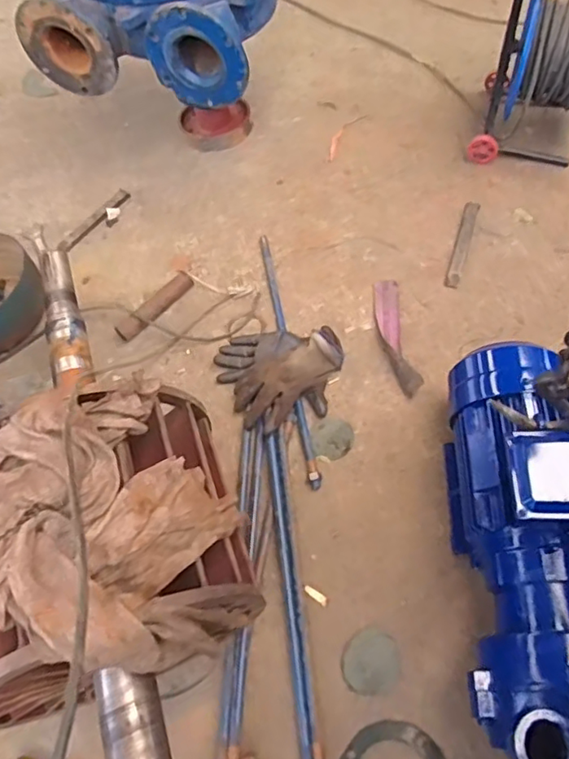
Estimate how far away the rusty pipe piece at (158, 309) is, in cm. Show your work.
Opposite edges: (118, 337), (191, 276)
Real size: about 18.9 cm
Apparent size = sqrt((191 - 118)^2 + (337 - 276)^2) = 95 px
Focal length: about 560 px
Distance = focal length * real size / apparent size = 560 * 18.9 / 95 = 111.4 cm
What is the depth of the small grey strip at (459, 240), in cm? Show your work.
Opposite edges: (473, 202), (450, 287)
Real size: about 18.6 cm
Apparent size = sqrt((473 - 450)^2 + (287 - 202)^2) = 88 px
Distance = focal length * real size / apparent size = 560 * 18.6 / 88 = 118.4 cm
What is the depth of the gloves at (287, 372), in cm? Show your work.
Opposite edges: (214, 361), (343, 361)
Real size: about 23.1 cm
Apparent size = 343 - 214 = 129 px
Distance = focal length * real size / apparent size = 560 * 23.1 / 129 = 100.3 cm
